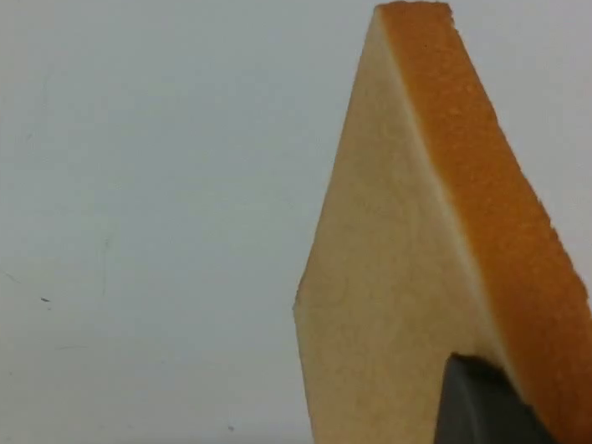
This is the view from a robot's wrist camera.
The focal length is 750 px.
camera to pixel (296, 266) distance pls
55.6 cm

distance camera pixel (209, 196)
49.9 cm

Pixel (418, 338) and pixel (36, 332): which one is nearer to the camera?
pixel (418, 338)

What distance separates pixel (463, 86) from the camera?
15.3 cm

